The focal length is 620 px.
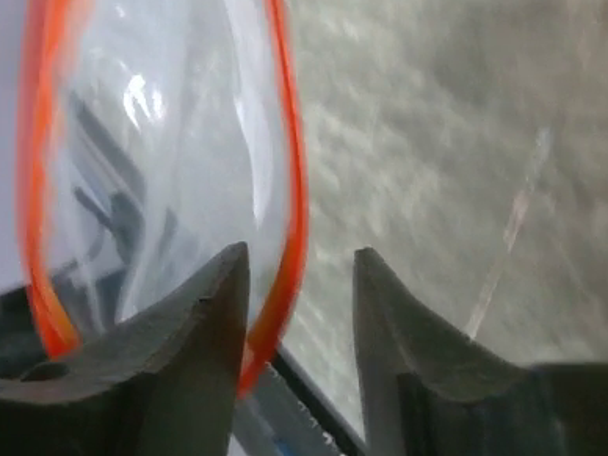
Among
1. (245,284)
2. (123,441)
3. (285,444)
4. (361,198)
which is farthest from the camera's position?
(285,444)

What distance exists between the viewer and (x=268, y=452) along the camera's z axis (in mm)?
442

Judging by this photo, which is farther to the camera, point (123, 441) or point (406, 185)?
point (406, 185)

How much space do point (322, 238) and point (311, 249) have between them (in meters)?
0.015

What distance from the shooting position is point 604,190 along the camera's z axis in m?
0.160

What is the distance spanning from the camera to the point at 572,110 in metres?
0.158

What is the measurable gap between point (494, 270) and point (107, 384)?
16.0 cm

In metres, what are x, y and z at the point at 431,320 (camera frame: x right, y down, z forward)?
(0.020, 0.014, 0.097)

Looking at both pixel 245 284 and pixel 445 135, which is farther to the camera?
pixel 445 135

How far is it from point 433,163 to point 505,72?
46mm

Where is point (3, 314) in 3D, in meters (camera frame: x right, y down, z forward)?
(-0.193, 0.055, 0.405)

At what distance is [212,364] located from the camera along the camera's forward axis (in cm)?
9.9

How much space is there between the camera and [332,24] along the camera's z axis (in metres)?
0.225

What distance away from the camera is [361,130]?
0.235m

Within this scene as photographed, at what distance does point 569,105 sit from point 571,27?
2.1 centimetres

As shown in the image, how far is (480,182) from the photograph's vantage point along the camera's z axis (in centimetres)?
19.5

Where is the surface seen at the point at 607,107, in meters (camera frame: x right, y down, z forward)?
(0.076, -0.030, 0.150)

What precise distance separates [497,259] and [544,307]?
0.021m

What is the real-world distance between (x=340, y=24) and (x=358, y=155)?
51mm

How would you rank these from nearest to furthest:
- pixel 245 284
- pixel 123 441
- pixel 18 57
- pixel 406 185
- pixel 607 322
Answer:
pixel 123 441
pixel 245 284
pixel 607 322
pixel 406 185
pixel 18 57

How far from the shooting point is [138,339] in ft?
0.299

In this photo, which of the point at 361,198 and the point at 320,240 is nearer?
the point at 361,198

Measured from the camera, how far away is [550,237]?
7.08 inches
